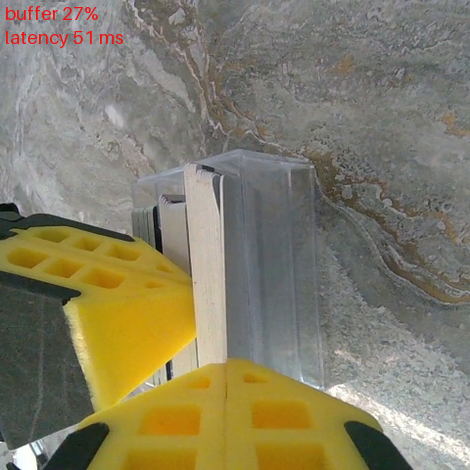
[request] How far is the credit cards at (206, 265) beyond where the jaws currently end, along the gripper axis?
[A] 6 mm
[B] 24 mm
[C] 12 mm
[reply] [B] 24 mm
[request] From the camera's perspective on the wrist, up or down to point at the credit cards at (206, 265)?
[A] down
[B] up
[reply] [B] up
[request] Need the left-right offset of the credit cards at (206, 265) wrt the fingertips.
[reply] Left by 5 mm.
